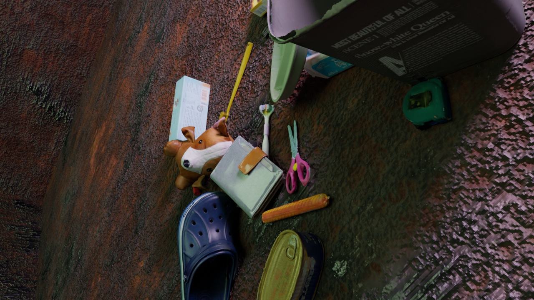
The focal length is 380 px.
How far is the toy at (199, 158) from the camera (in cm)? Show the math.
Endpoints: (164, 154), (228, 132)
Actual size ≈ 14.2 cm
Size in the image = √((228 - 164)² + (154 - 132)²) = 68 px
Depth = focal length · actual size / size in the image = 380 · 14.2 / 68 = 79.4 cm
